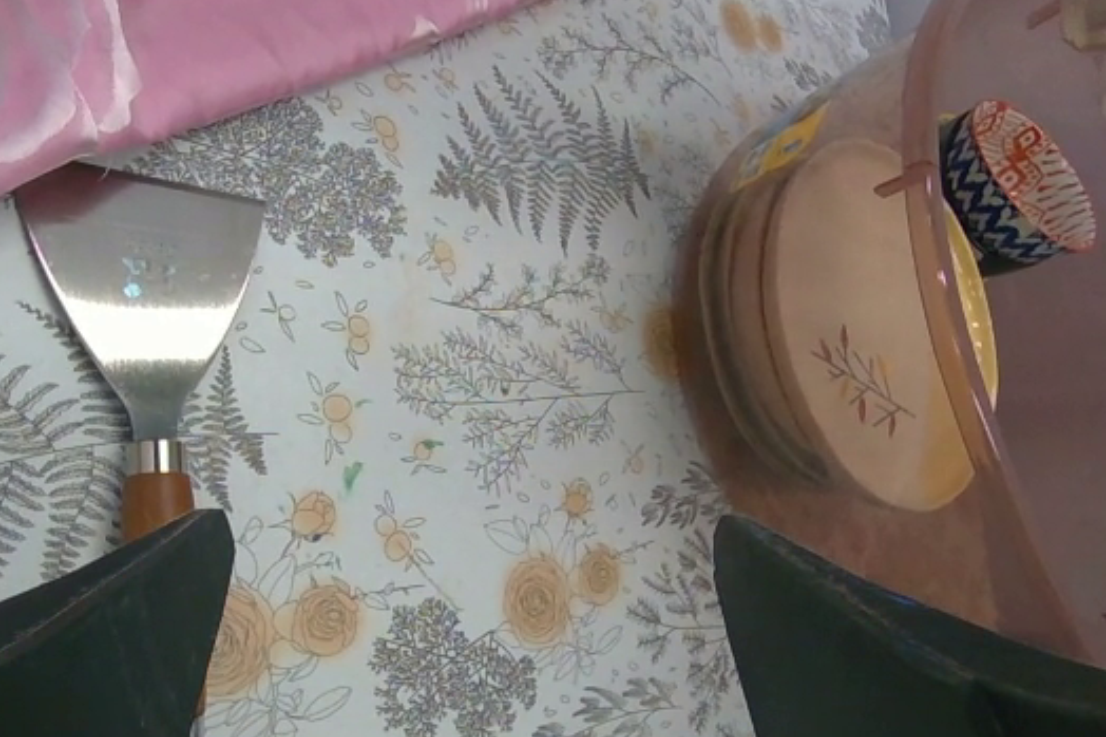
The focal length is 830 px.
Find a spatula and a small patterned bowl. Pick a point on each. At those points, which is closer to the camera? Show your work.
Spatula: at (144, 258), depth ≈ 28.9 cm
Small patterned bowl: at (1016, 195), depth ≈ 50.1 cm
Comparison: 28.9 < 50.1
Closer: spatula
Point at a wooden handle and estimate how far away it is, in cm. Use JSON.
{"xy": [159, 499], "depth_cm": 26.3}
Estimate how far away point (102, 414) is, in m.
0.28
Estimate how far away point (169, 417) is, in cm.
28.2
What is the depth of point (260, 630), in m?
0.30
